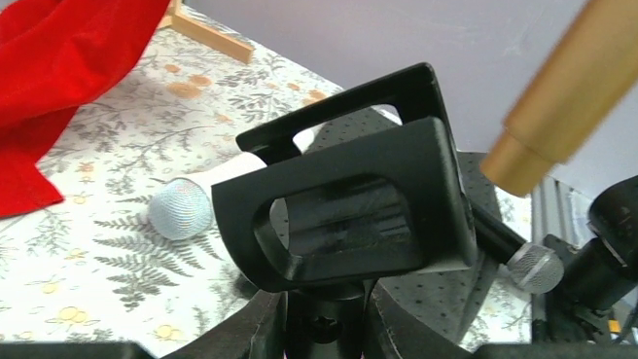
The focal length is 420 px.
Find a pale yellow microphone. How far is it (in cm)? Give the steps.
Location: (632, 18)
Edge pixels: (559, 42), (621, 97)
Span in pixels = √((621 - 559)² + (97 - 42)²) = 83 px
True span ≈ 3.0 cm
Depth = focal length · true span / span in pixels = 420 · 3.0 / 83 = 15.2 cm
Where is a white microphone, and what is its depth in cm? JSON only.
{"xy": [180, 206], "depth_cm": 30.8}
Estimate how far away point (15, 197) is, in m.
0.31
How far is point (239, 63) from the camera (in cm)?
62.0
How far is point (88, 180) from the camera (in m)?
0.35
